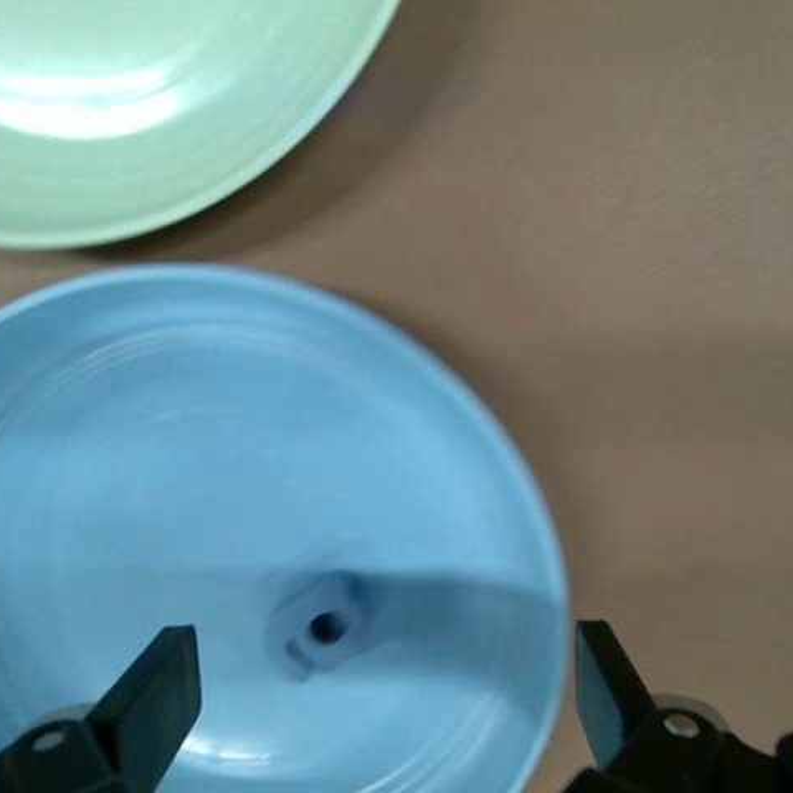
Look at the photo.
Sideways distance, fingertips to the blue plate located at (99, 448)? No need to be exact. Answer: 9 cm to the left
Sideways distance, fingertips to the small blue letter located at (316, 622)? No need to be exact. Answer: 2 cm to the left
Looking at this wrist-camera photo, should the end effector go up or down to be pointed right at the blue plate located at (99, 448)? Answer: Up
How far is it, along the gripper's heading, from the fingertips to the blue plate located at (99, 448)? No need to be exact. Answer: 3 cm
